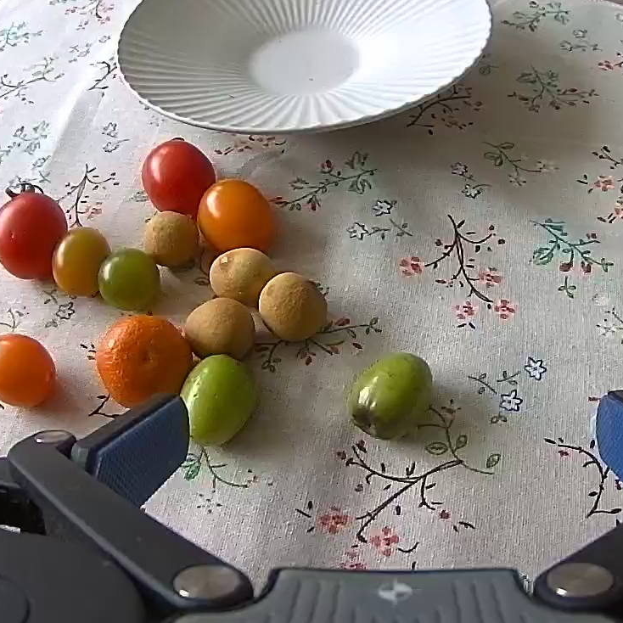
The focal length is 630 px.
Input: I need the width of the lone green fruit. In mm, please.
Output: 33 millimeters
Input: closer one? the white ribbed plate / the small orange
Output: The small orange
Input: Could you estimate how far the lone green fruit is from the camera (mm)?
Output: 216 millimeters
